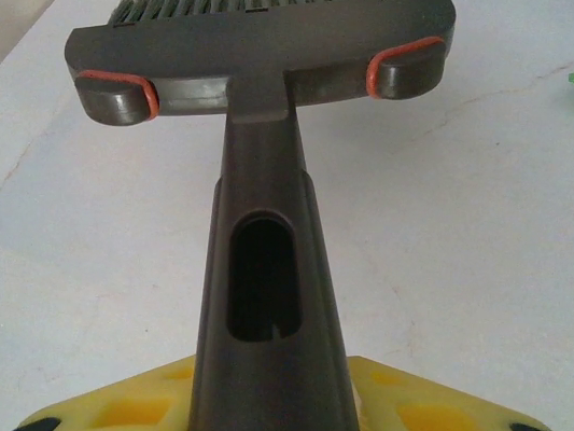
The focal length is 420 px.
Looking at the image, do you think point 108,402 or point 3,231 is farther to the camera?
point 3,231

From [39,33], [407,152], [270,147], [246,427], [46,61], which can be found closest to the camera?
[246,427]

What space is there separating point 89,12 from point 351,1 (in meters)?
0.447

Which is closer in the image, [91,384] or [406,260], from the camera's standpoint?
[406,260]

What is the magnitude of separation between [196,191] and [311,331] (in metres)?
0.233

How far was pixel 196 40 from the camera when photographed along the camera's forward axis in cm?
14.5

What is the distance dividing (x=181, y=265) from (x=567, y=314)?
0.652 feet

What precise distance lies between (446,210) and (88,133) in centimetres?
30.9

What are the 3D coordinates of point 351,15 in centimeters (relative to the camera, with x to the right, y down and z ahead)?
(2.2, -6.9, 14.7)

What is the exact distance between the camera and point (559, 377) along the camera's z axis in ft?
0.527

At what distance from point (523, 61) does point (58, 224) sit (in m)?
0.334

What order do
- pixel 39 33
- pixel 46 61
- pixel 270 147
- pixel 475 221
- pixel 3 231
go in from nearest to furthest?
pixel 270 147 → pixel 475 221 → pixel 3 231 → pixel 46 61 → pixel 39 33

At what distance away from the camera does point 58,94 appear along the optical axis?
0.425m

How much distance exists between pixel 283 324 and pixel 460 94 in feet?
0.700

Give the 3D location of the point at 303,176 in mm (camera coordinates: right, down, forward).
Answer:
(3, -8, 91)

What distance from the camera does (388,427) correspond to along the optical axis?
6.3 centimetres

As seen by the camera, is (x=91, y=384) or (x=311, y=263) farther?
(x=91, y=384)

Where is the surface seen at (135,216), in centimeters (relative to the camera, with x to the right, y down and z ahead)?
(-10.7, 0.0, 29.6)

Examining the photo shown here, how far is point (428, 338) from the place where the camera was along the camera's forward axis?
0.607ft

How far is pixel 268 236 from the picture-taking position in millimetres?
78

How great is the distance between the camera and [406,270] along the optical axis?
0.665 ft

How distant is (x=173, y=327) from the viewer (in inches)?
9.46

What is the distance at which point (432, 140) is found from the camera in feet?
0.755
